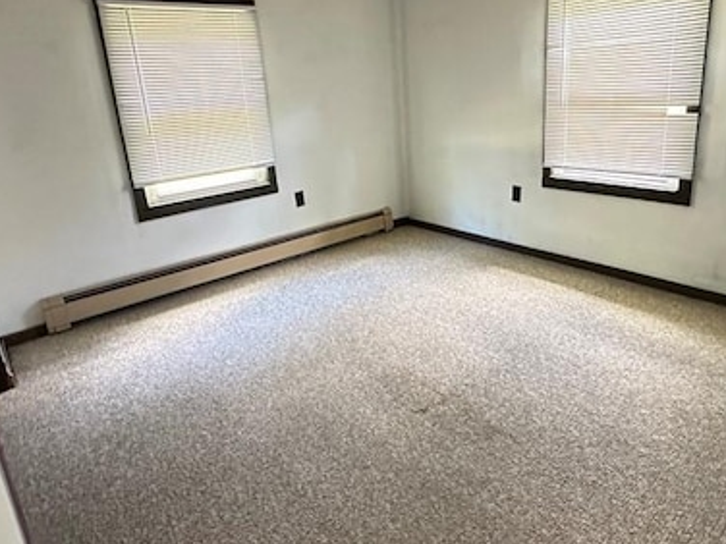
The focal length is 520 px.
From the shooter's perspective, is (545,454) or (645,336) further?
(645,336)

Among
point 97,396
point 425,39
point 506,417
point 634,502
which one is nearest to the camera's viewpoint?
point 634,502

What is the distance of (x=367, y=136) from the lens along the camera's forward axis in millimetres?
4124

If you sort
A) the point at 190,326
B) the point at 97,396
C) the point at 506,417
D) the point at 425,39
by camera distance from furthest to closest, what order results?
the point at 425,39 → the point at 190,326 → the point at 97,396 → the point at 506,417

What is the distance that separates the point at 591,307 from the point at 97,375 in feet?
8.36

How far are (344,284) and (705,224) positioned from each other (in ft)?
7.03

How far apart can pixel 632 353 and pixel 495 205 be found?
67.0 inches

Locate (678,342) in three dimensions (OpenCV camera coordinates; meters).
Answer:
(1.53, 0.33, 2.42)

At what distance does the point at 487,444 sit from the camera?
1.92 meters

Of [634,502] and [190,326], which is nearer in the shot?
[634,502]

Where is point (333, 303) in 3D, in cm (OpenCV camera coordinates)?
(-16, 18, 317)

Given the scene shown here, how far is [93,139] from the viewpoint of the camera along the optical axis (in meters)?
3.02

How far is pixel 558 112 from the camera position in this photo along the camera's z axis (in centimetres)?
311

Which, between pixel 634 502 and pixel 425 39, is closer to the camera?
pixel 634 502

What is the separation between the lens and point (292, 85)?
3.63 m

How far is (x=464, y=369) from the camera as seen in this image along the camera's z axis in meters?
2.39

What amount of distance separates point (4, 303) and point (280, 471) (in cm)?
201

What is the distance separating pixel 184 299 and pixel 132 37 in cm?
158

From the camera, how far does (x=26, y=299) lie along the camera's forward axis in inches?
120

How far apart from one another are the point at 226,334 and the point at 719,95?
9.27ft

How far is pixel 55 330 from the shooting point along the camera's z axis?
10.2ft

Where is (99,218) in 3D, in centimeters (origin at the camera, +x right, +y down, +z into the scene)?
(-152, -33, 317)

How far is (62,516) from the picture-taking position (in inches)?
71.3
